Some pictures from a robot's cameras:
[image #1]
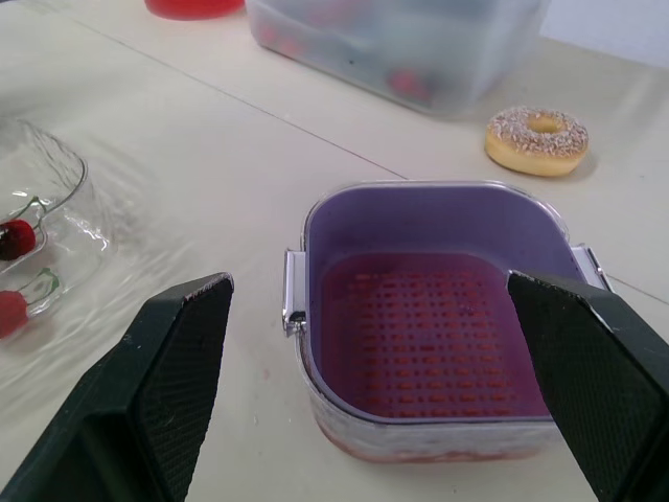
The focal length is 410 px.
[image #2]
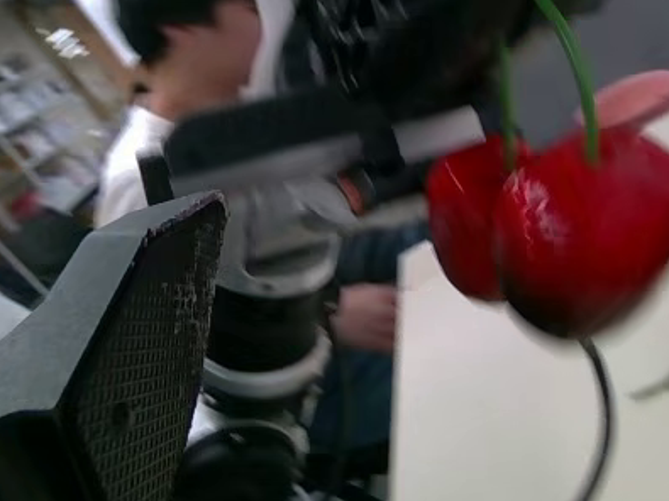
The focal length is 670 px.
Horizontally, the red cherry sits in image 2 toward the right.
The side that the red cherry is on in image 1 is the left.
